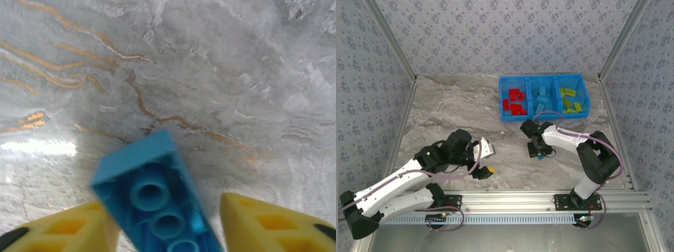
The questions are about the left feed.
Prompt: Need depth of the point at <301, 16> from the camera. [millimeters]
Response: The point at <301, 16> sits about 80 mm away.

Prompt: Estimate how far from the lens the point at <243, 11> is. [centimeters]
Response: 7.7 cm or so.

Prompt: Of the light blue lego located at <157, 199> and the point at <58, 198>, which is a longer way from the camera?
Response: That would be the point at <58, 198>.

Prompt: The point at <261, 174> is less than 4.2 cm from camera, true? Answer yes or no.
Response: No.

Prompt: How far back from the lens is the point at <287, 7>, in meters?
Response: Somewhere near 0.078 m.

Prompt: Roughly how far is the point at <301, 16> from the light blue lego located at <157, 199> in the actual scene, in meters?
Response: Best guess: 0.090 m.

